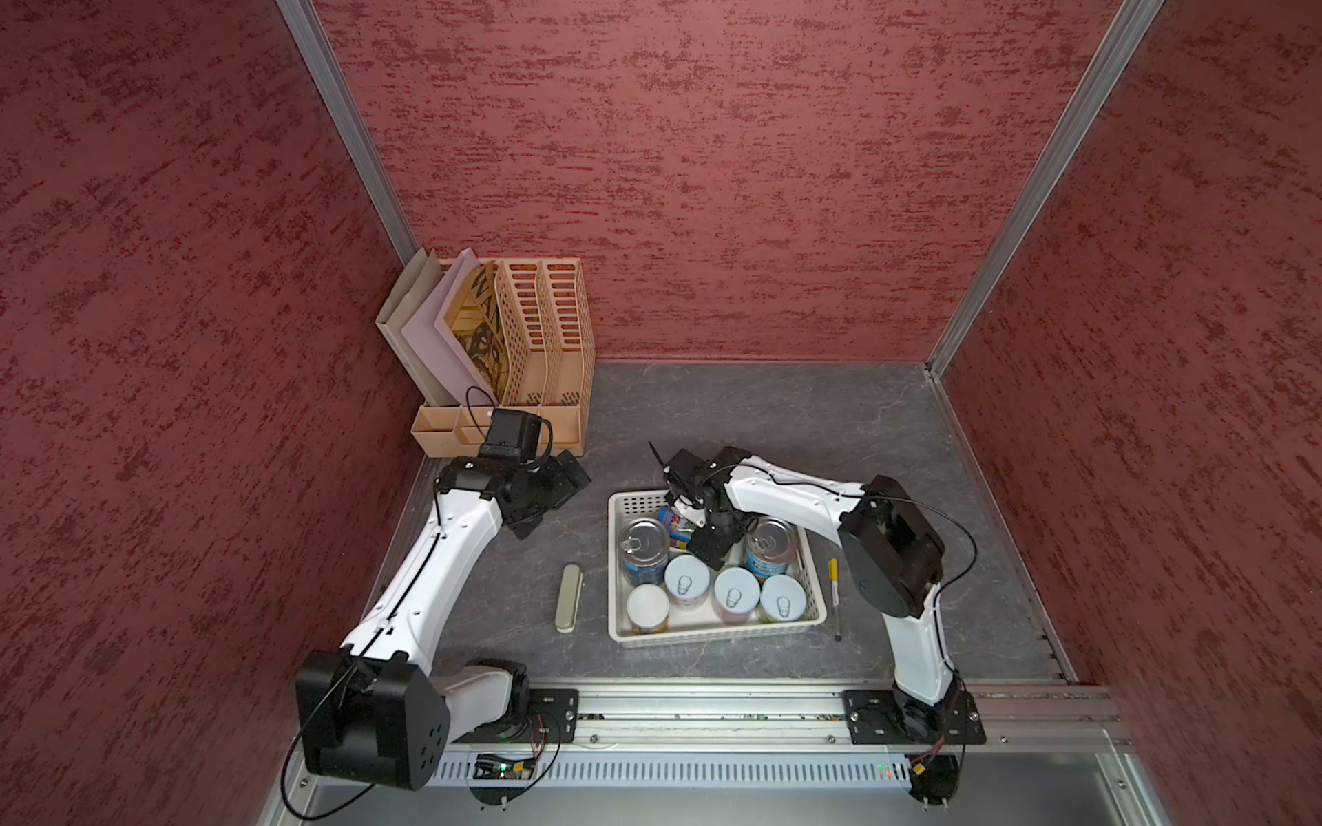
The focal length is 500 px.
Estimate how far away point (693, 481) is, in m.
0.70
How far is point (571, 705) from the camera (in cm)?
76.1
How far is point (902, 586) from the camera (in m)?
0.52
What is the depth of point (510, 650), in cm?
81.8
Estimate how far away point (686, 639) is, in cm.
79.7
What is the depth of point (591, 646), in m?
0.82
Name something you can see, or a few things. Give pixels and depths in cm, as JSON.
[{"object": "small pink can back", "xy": [736, 590], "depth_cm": 81.9}, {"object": "small green can", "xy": [783, 600], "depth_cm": 81.1}, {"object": "short yellow can white lid", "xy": [648, 607], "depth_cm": 79.0}, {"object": "beige oblong case", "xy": [569, 602], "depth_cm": 83.0}]
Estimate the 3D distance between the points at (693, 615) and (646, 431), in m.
0.41
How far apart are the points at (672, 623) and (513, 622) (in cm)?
26.9
